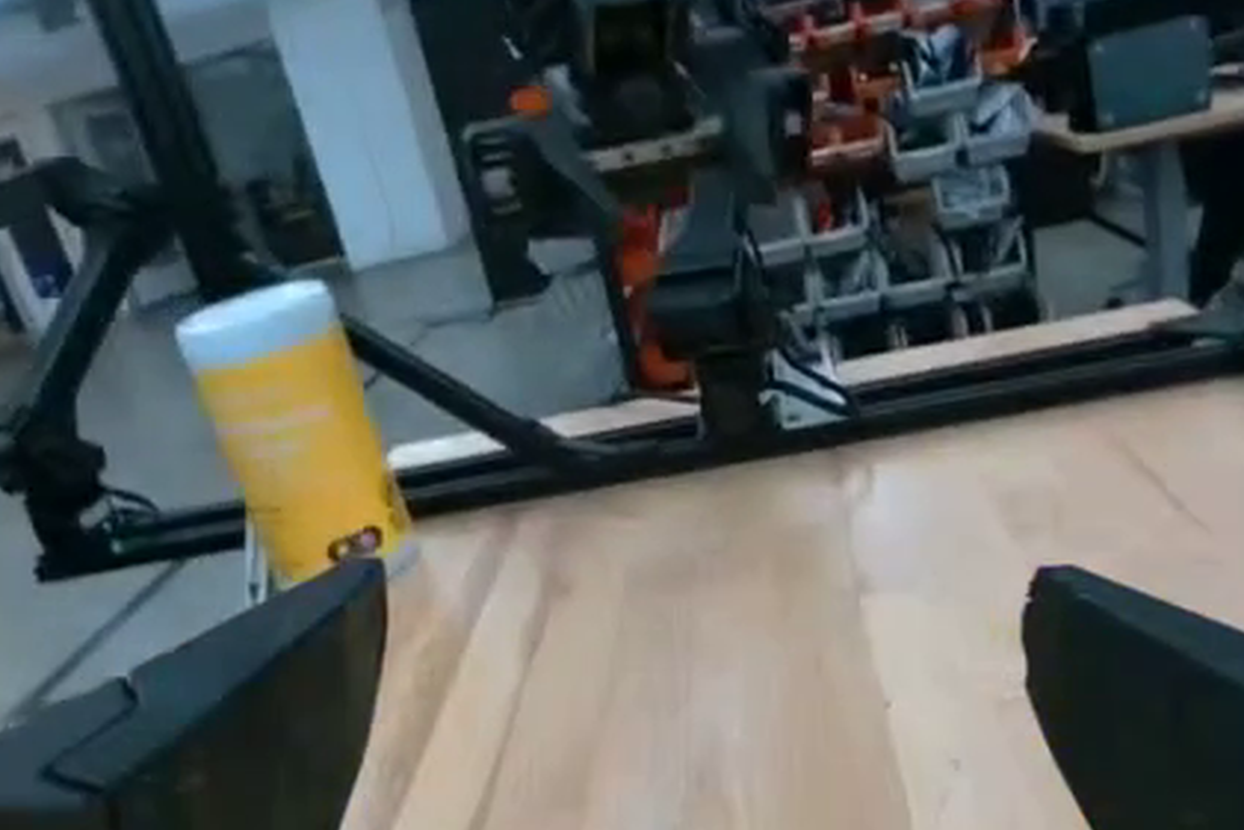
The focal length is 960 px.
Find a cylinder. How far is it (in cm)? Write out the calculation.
Position in the image: (261, 344)
Opposite edges: (229, 463), (369, 414)
Size in the image = sqrt((369 - 229)^2 + (463 - 414)^2) = 148 px
True size ≈ 10.0 cm
Distance = focal length * true size / size in the image = 960 * 10.0 / 148 = 64.9 cm
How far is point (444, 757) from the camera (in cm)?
49.2
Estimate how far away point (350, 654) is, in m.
0.093
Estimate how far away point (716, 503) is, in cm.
68.9
